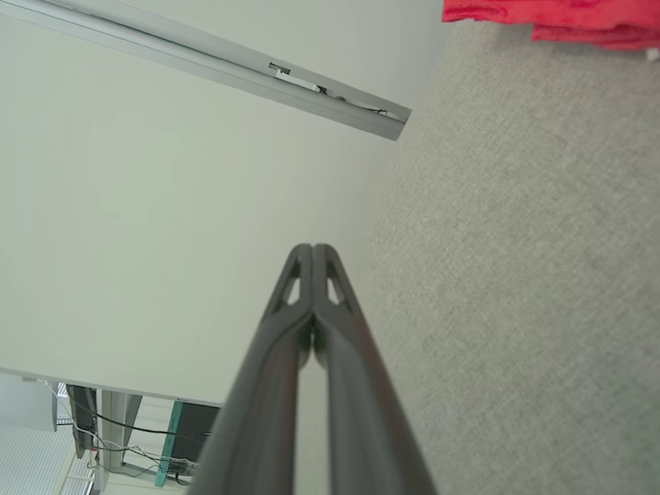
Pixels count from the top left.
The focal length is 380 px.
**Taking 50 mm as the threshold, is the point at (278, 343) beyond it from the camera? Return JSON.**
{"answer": true}

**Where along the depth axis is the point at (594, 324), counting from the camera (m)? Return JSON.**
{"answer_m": 0.142}

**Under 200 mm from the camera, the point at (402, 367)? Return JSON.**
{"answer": false}

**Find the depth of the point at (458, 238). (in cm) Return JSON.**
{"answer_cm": 22.9}

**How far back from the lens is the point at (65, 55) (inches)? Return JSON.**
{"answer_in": 22.9}

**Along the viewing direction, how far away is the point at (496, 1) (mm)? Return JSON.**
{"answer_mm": 191}

